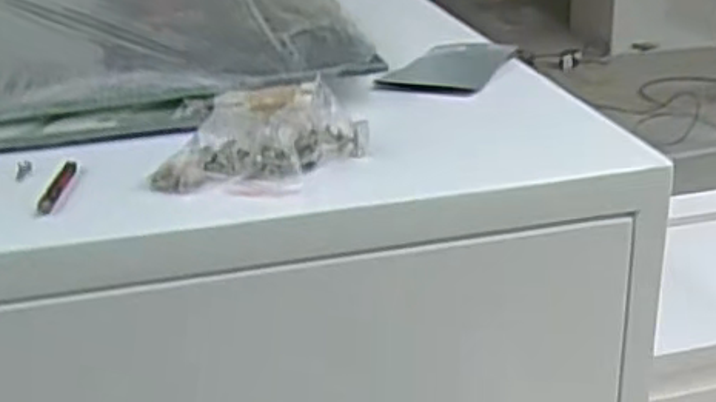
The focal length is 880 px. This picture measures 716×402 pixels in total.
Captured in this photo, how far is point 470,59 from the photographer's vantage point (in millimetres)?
624

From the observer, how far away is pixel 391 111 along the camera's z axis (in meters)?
0.551

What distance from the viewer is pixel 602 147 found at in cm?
46.6

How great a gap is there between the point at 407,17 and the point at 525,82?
0.251 metres

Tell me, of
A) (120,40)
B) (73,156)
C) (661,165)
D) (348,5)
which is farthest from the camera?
(348,5)

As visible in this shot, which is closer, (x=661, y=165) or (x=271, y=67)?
(x=661, y=165)

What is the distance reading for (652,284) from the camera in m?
0.465

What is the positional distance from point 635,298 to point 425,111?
0.171 m

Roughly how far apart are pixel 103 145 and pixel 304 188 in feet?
0.445

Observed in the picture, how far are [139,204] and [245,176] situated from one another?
5.3 centimetres

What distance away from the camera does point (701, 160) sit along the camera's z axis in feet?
8.779

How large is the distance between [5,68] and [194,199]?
233 mm

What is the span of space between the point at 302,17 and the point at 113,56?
0.150m

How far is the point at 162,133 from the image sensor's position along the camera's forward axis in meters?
0.523

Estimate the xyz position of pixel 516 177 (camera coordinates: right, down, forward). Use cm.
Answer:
(8.3, -1.2, 45.4)

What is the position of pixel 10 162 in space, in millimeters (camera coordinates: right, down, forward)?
(-184, -20, 485)

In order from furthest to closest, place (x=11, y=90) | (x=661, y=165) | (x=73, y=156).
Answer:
1. (x=11, y=90)
2. (x=73, y=156)
3. (x=661, y=165)

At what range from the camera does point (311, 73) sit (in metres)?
0.553

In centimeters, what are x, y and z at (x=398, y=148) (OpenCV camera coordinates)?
(2.2, -2.9, 48.5)

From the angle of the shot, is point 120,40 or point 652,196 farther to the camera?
point 120,40

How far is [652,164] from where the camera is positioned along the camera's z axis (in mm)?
441

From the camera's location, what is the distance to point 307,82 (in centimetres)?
54.8
